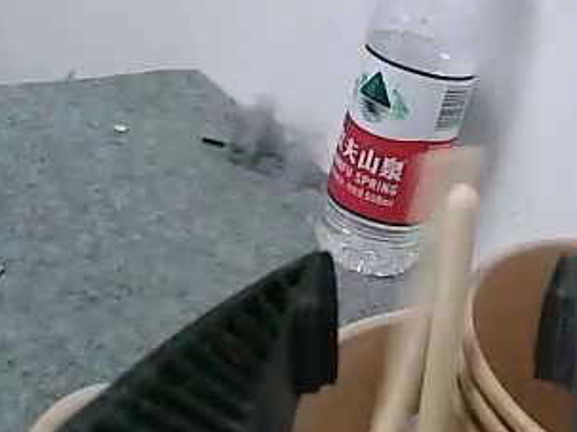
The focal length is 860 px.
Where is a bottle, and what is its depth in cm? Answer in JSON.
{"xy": [419, 84], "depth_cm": 41.9}
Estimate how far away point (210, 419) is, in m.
0.090
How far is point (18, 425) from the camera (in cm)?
31.9
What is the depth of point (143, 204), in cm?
46.8
